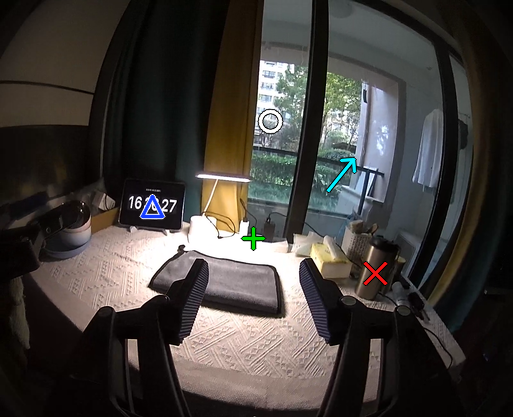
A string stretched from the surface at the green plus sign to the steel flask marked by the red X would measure 432 mm.
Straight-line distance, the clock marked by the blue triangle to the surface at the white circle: 756 mm.
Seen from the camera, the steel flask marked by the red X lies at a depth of 411 mm.
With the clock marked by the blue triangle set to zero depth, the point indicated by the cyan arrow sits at 1756 mm.
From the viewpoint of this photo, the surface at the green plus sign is 709 mm away.
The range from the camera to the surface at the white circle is 1024 mm.
